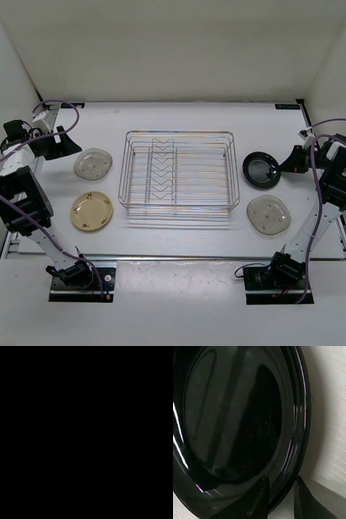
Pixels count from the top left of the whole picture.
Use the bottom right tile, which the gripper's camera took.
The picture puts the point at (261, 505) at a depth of 10.7 cm.
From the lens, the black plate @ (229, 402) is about 18.2 cm away.
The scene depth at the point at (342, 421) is 13.3 cm.
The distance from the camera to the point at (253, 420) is 16.8 cm.
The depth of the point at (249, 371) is 16.8 cm.
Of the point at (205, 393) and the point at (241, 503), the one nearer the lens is the point at (241, 503).
